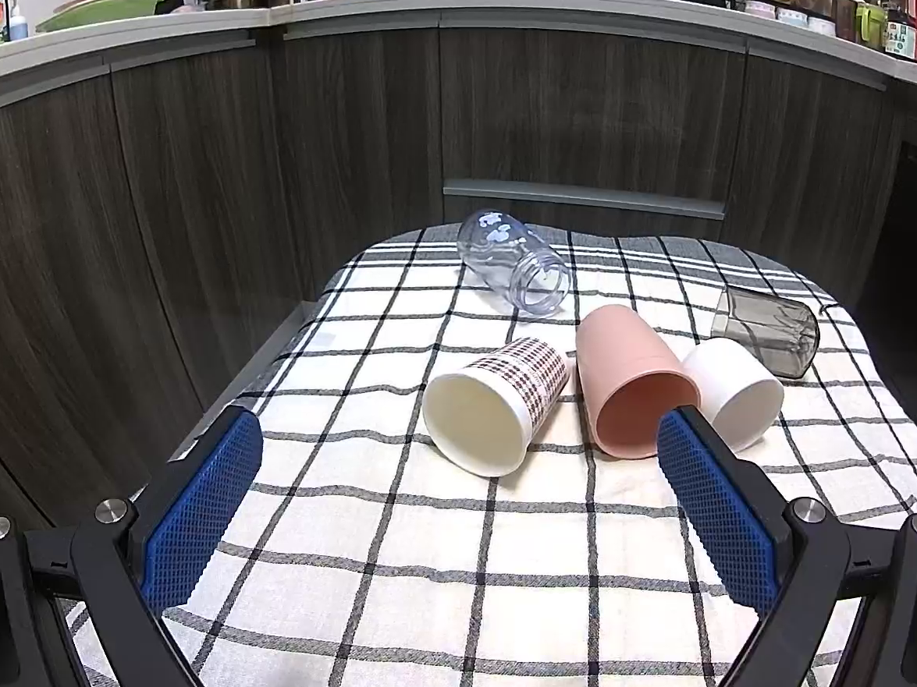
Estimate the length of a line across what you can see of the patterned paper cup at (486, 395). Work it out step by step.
Actual span: about 6.4 cm
Opposite edges: (446, 371), (541, 427)
Span in the image = sqrt((541 - 446)^2 + (427 - 371)^2) = 110 px
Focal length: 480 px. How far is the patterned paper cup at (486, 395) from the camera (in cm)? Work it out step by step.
Distance = focal length * actual span / span in the image = 480 * 6.4 / 110 = 27.9 cm
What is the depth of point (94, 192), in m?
0.523
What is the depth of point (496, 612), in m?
0.196
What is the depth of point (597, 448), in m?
0.295
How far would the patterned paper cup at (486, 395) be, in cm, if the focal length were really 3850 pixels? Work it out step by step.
Distance = focal length * actual span / span in the image = 3850 * 6.4 / 110 = 224.0 cm
